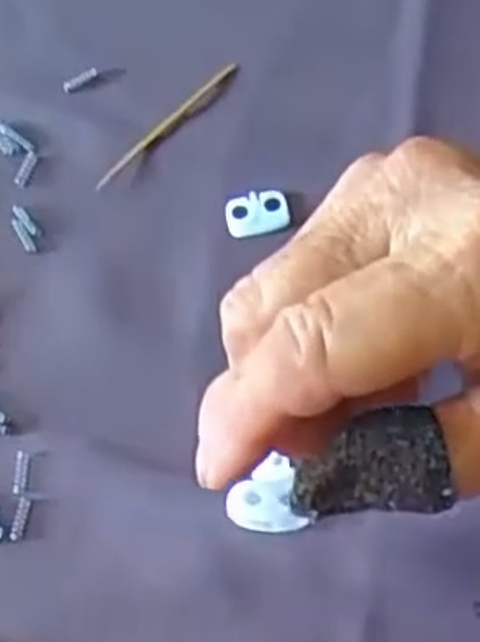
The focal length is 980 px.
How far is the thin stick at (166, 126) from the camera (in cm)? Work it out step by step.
Edge pixels: (95, 189), (237, 65)
Physical span ≈ 5.8 cm
Span in pixels = √((237 - 95)² + (189 - 65)²) = 189 px
Depth = focal length × physical span / span in pixels = 980 × 5.8 / 189 = 30.1 cm
